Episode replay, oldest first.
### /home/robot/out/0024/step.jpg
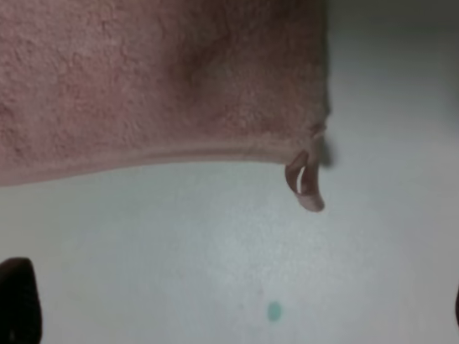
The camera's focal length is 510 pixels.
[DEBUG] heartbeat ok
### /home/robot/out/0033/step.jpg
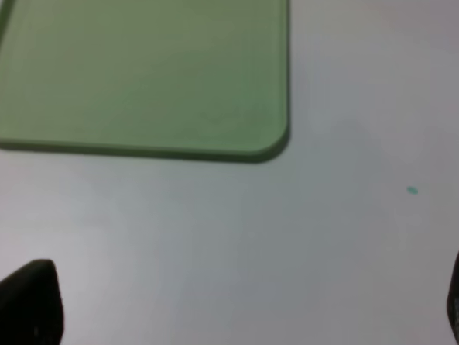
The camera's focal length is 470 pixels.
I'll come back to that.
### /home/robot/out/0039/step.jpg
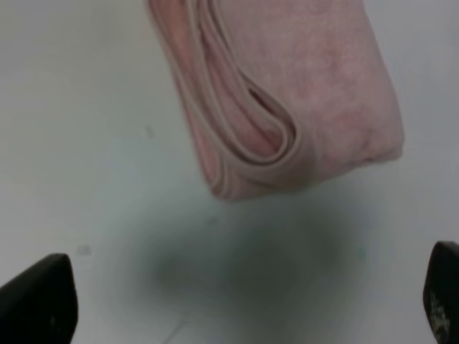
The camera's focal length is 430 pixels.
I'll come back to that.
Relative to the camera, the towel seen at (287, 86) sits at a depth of 0.32 m.
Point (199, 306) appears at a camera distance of 0.29 m.
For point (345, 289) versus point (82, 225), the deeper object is point (345, 289).
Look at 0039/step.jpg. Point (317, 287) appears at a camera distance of 0.34 m.
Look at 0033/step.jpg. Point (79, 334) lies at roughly 0.30 m from the camera.
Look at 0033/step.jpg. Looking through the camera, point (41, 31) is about 0.41 m away.
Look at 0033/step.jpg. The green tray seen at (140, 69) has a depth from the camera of 0.39 m.
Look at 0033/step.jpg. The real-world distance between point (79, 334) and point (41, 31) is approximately 0.25 m.
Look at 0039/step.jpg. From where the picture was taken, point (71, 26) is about 0.28 m away.
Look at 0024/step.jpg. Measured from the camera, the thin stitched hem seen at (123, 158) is 0.19 m away.
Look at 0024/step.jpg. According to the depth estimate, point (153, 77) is 0.18 m from the camera.
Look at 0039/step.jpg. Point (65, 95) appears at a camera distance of 0.27 m.
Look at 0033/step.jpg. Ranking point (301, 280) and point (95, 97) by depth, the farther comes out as point (95, 97).
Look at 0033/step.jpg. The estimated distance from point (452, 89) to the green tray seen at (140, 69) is 0.26 m.
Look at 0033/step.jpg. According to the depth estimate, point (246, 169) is 0.36 m from the camera.
